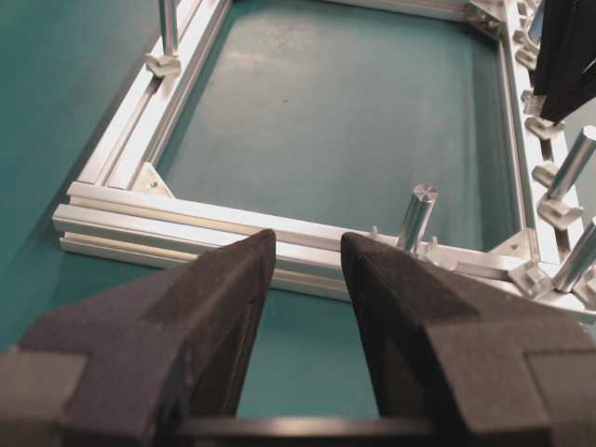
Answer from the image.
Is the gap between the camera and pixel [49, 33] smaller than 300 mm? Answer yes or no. No.
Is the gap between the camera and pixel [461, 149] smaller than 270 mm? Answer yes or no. No.
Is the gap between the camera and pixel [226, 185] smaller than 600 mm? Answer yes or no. Yes.
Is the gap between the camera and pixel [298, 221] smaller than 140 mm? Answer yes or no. No.
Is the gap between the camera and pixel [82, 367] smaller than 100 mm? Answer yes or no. Yes.
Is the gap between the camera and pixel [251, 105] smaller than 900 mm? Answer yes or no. Yes.
